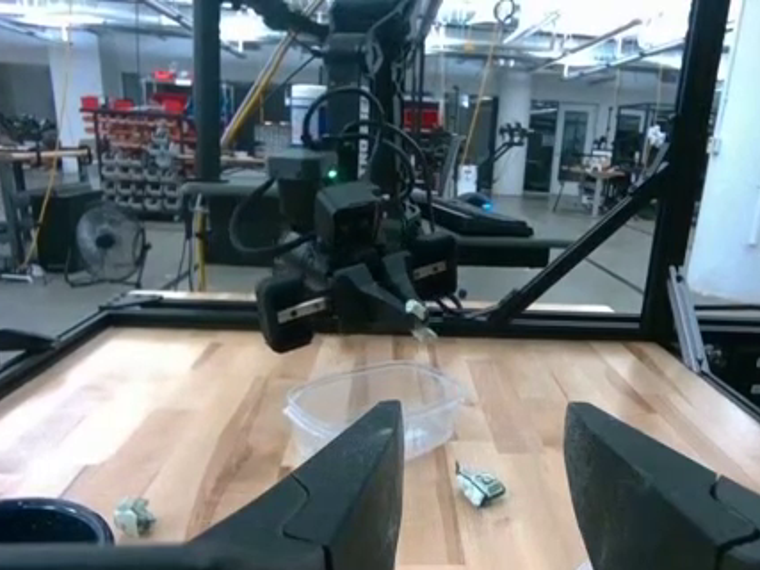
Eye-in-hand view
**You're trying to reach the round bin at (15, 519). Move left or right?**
Left

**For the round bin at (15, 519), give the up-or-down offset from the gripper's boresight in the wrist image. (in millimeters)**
122 mm down

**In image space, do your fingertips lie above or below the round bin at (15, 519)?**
Above

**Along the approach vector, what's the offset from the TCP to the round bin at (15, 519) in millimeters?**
125 mm

